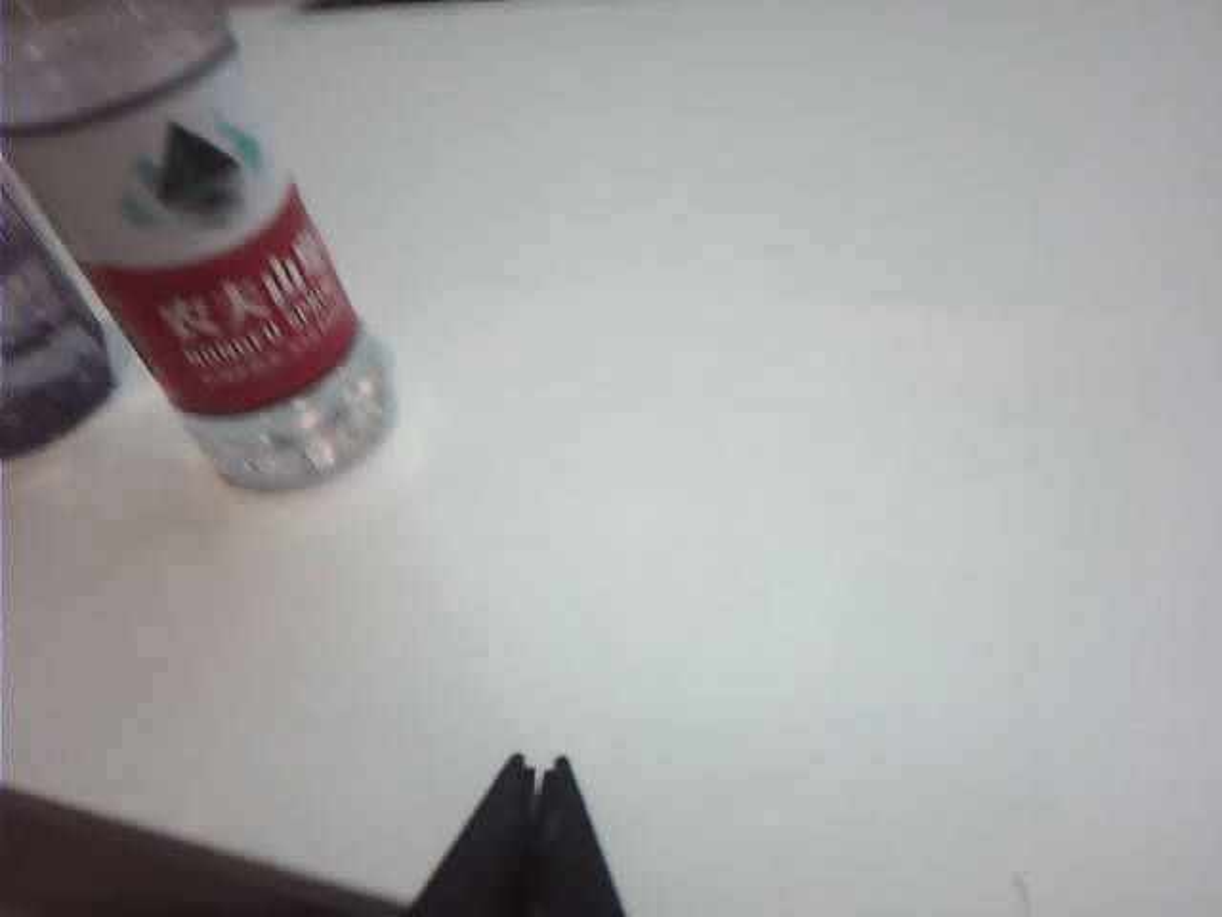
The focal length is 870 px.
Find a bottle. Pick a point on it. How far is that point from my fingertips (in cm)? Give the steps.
Where the fingertips would meet: at (540, 794), depth ≈ 9.6 cm
Bottle: at (134, 134), depth ≈ 19.8 cm
Ahead = object depth - fingertip depth = 19.8 - 9.6 = 10.2 cm
Right of the fingertips ≈ -10.2 cm
Down from the fingertips ≈ -11.0 cm
Total distance = sqrt(ahead^2 + right^2 + down^2) = sqrt(10.2^2 + (-10.2)^2 + (-11.0)^2) = 18.1 cm
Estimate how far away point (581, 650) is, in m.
0.22
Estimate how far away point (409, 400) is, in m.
0.30
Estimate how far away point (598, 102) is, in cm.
46.1
